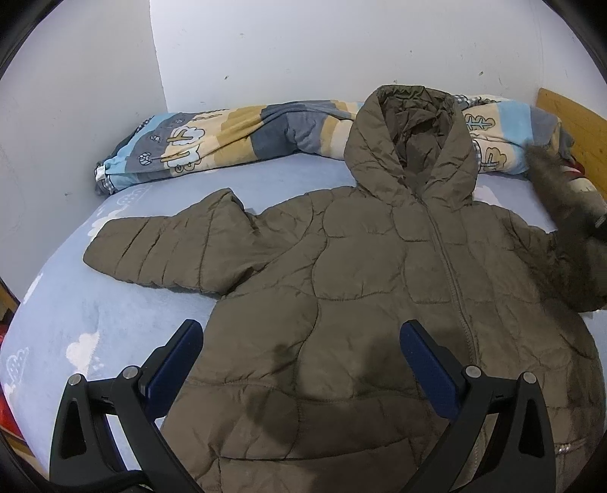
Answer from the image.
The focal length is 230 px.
Comparing pixel (392, 294) and pixel (413, 187), the more distant object is pixel (413, 187).
Looking through the camera, pixel (463, 334) is about 16 centimeters away.
Pixel (244, 103) lies at roughly 86 centimeters from the camera.
The range from the camera to pixel (403, 431) is 12 centimeters.
The camera sees pixel (203, 441) at a depth of 12 centimeters.
The distance from the camera to pixel (206, 115) comes out to 69 centimeters.
The real-world distance between pixel (403, 431) and pixel (392, 294) is approximately 13 centimeters.
